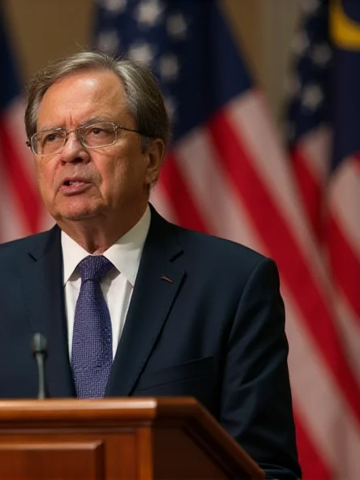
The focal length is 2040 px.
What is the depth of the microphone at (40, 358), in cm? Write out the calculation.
Opposite edges: (39, 332), (39, 399)
True size across the view ≈ 13.5 cm
Size in pixels = 399 - 332 = 67 px
Depth = focal length * true size / size in pixels = 2040 * 13.5 / 67 = 411.0 cm
